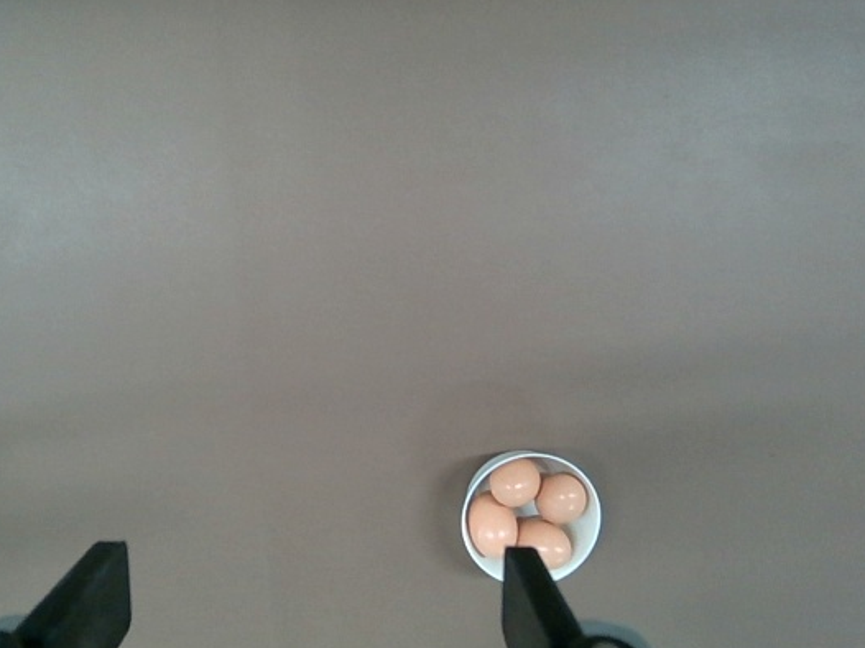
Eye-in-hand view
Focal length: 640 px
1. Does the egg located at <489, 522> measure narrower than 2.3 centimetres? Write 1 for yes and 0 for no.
0
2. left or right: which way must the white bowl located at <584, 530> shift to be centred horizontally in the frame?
Left
